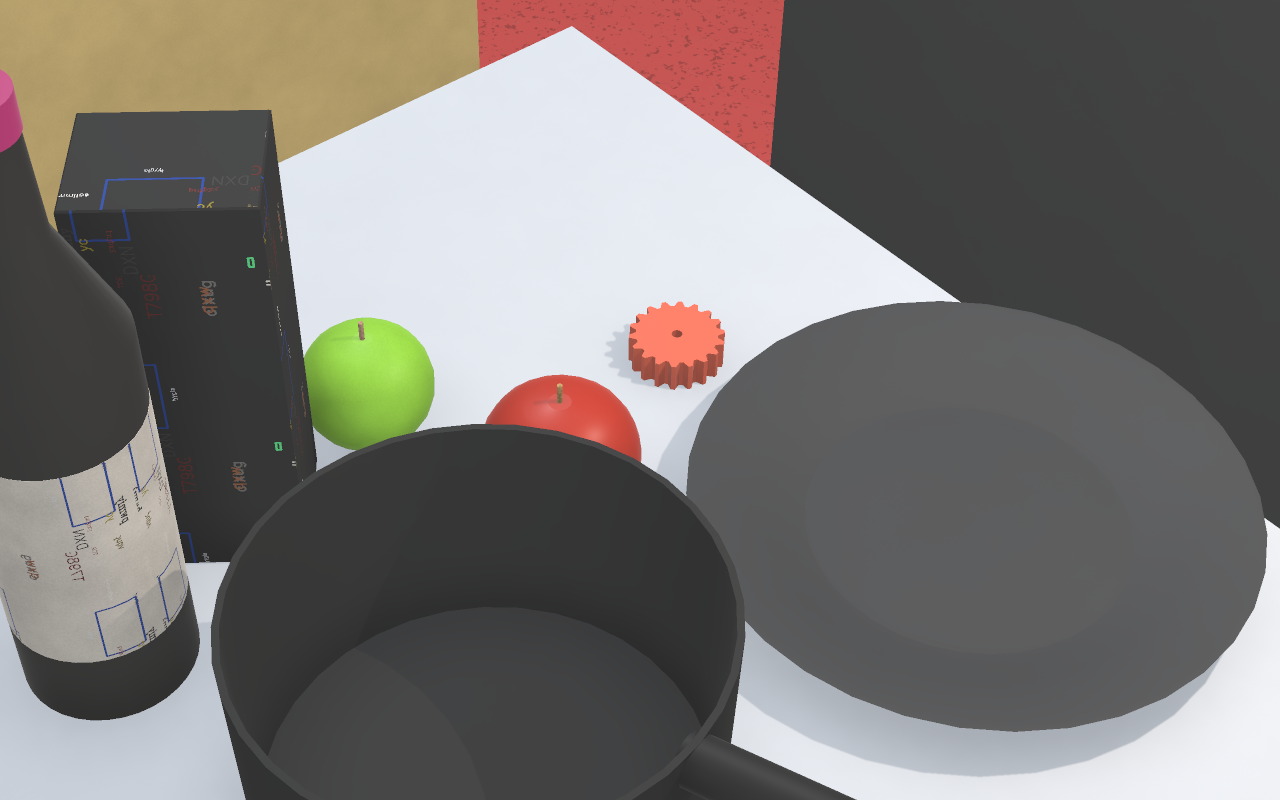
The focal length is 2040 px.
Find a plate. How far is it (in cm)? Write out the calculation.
Location: (980, 515)
Opposite edges: (690, 454), (1263, 578)
Apparent span = sqrt((1263 - 690)^2 + (578 - 454)^2) = 586 px
Real span: about 26.4 cm
Distance = focal length * real span / apparent span = 2040 * 26.4 / 586 = 91.9 cm
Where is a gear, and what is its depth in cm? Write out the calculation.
Location: (676, 345)
Opposite edges: (629, 342), (723, 348)
Apparent span = sqrt((723 - 629)^2 + (348 - 342)^2) = 94 px
Real span: about 4.7 cm
Distance = focal length * real span / apparent span = 2040 * 4.7 / 94 = 102.0 cm
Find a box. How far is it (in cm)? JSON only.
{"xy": [200, 303], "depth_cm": 81.7}
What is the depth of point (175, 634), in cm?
86.1
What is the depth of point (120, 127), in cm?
81.8
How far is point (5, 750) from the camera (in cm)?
85.5
